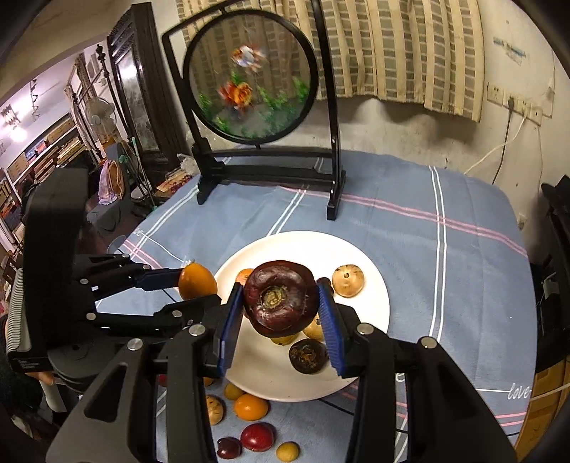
Is the dark fruit at [281, 290] farther from the camera or closer to it than the orange fruit at [196, 282]?
closer

Is the 0.02 m finger gap too small to fit the dark fruit at [281, 290]? Yes or no?
Yes

